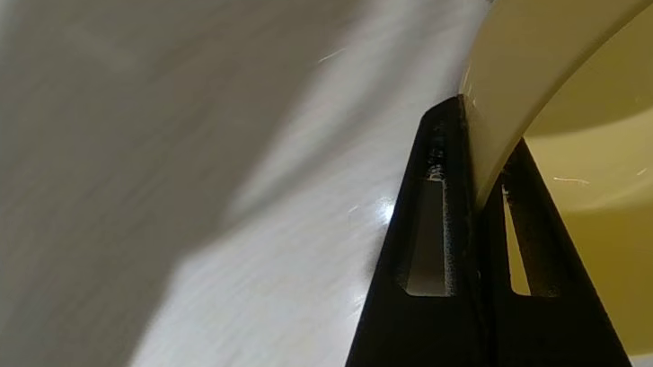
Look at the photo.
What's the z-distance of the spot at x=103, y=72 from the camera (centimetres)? 22.1 cm
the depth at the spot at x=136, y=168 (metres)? 0.243 m
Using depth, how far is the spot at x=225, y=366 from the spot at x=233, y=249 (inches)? 2.9 in
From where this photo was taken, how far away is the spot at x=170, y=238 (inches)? 10.4 in
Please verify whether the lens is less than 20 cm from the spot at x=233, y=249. no
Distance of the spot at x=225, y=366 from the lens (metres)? 0.308 m
